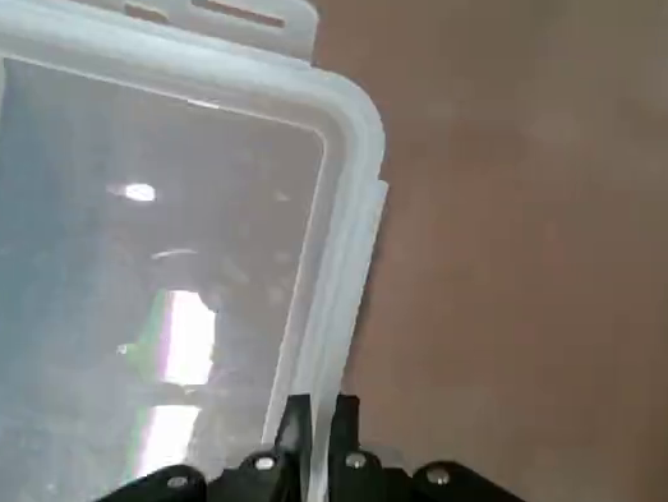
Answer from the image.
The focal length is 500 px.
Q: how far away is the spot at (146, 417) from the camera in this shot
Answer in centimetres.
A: 25.2
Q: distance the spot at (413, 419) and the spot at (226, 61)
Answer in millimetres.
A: 247
